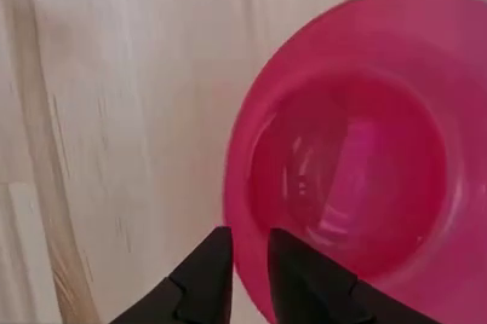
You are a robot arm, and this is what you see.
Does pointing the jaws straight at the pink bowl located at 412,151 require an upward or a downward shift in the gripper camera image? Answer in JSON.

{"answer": "up"}

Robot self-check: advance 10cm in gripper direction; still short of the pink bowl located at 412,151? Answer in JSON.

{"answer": false}

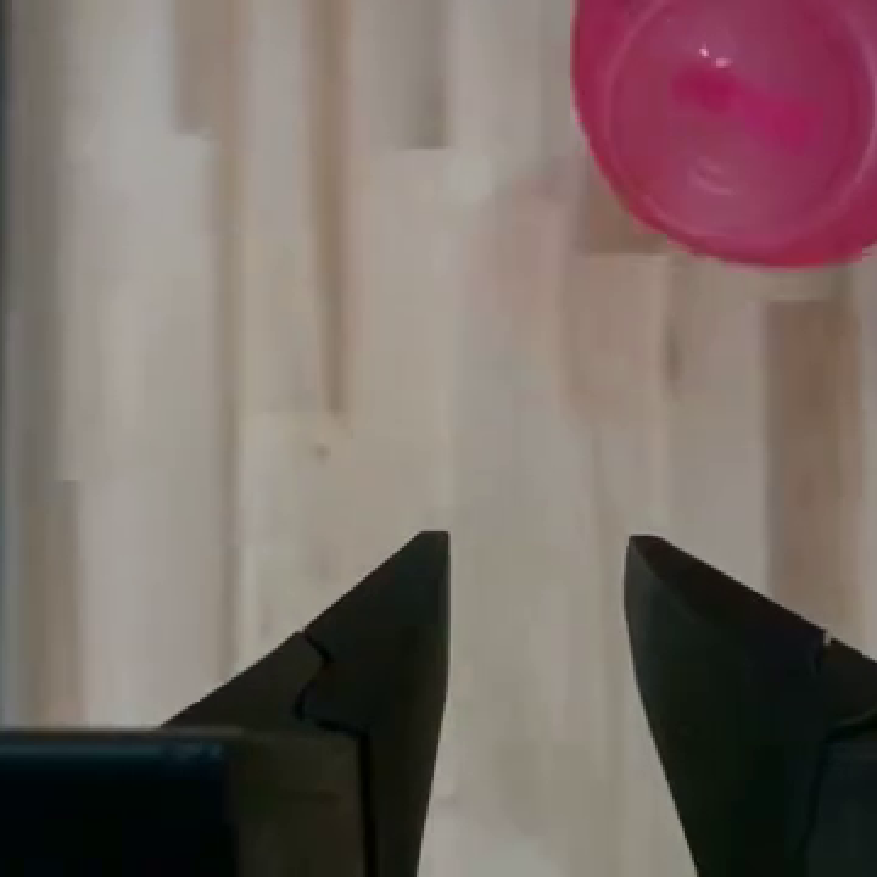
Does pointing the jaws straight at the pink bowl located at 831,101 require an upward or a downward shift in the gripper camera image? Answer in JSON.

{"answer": "up"}

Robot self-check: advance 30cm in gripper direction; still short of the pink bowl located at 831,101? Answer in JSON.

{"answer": false}

